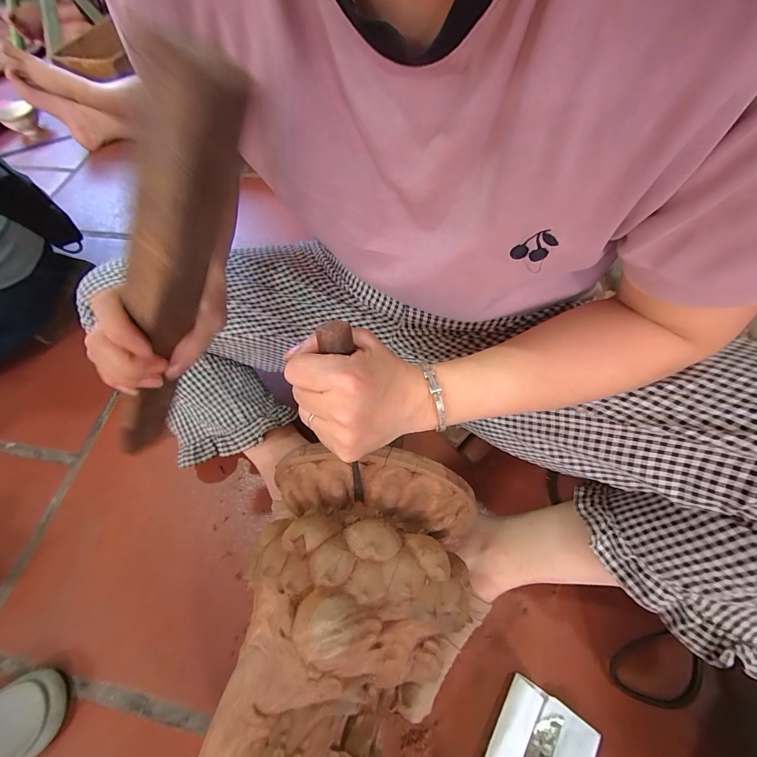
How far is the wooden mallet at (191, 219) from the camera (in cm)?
24.1
